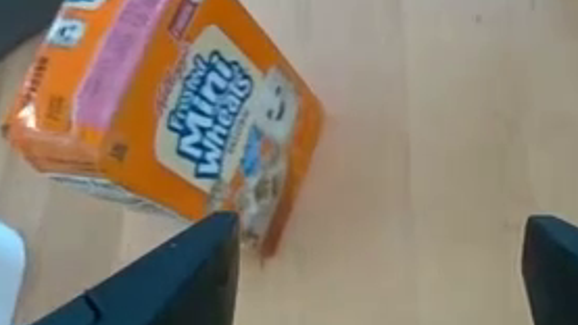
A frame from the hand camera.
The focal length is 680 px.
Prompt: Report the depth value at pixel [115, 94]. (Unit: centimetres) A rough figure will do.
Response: It's roughly 19 cm from the lens.

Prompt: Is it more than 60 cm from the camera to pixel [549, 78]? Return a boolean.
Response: false

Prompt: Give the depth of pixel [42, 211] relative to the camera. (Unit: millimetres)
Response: Looks like 349 mm.

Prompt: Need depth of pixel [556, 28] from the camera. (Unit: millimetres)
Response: Depth: 279 mm.

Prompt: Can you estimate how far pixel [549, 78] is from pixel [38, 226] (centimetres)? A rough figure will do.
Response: ~25 cm

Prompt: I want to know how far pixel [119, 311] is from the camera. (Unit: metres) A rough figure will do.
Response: 0.07 m, roughly.

